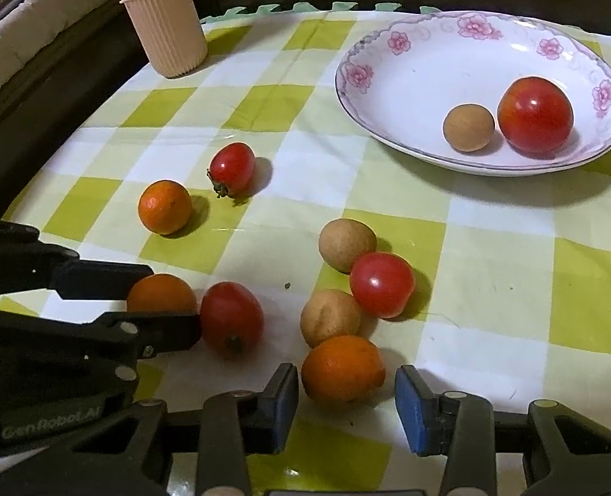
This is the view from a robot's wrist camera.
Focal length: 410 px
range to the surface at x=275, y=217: 233 millimeters
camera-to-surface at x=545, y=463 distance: 59 millimeters
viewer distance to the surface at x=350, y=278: 183 millimeters
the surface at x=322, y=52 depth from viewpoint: 332 millimeters
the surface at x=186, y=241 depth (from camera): 237 millimeters
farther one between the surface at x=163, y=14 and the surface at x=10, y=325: the surface at x=163, y=14
